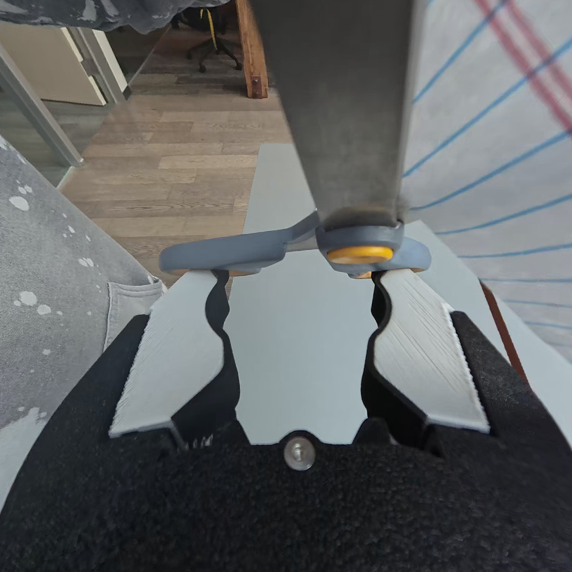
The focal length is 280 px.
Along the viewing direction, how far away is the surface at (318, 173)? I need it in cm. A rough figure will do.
6

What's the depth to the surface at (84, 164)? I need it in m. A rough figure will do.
2.16

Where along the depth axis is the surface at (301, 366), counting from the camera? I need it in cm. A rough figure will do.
55

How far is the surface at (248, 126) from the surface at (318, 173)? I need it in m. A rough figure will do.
2.71

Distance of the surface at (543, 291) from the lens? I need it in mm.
69

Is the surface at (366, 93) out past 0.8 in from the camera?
yes

